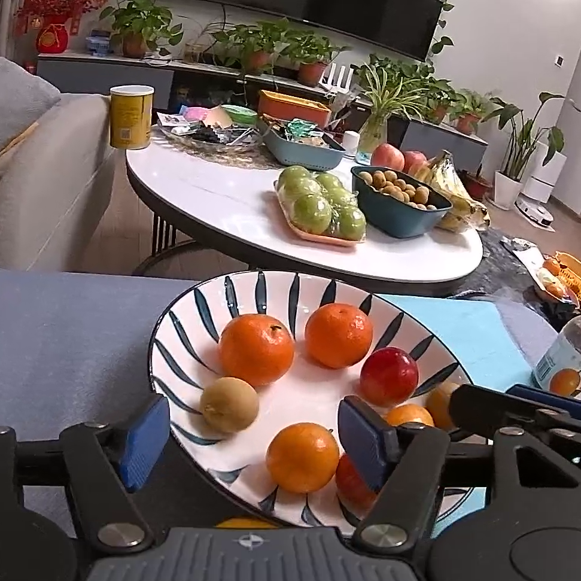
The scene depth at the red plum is 24 centimetres.
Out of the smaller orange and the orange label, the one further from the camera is the orange label.
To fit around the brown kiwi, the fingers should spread 3 centimetres.
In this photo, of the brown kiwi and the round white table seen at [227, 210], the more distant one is the round white table.
